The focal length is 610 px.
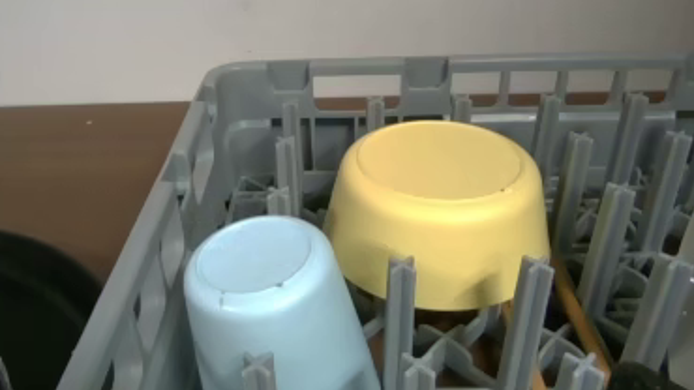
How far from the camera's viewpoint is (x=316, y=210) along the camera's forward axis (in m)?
0.434

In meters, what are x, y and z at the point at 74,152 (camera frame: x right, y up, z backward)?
(-0.246, 0.038, -0.528)

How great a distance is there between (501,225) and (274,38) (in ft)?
1.252

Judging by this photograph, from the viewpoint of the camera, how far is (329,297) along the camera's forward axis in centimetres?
22.5

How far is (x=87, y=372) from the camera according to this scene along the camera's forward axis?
191 mm

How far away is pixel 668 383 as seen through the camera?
0.284 ft

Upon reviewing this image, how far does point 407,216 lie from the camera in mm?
277

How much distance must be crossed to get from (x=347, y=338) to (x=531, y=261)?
3.09 inches

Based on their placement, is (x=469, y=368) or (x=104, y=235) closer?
(x=469, y=368)

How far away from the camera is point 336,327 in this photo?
0.230m

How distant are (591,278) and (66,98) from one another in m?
0.534

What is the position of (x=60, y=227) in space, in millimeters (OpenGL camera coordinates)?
(-210, -24, -431)

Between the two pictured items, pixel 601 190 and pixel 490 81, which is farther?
pixel 490 81

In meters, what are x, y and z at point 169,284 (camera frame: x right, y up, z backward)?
(-0.081, -0.041, -0.274)

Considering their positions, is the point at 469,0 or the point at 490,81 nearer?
the point at 490,81

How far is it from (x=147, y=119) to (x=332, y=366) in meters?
0.424

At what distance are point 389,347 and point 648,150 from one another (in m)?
0.274

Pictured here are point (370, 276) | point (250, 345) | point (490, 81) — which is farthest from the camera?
point (490, 81)

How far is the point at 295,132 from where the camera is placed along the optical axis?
42.1 cm

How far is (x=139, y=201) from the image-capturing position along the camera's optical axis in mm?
461

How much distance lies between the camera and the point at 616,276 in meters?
0.356

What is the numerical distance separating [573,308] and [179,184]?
21.1cm

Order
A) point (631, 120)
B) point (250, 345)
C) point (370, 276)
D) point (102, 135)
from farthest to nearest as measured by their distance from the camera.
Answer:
point (102, 135) → point (631, 120) → point (370, 276) → point (250, 345)
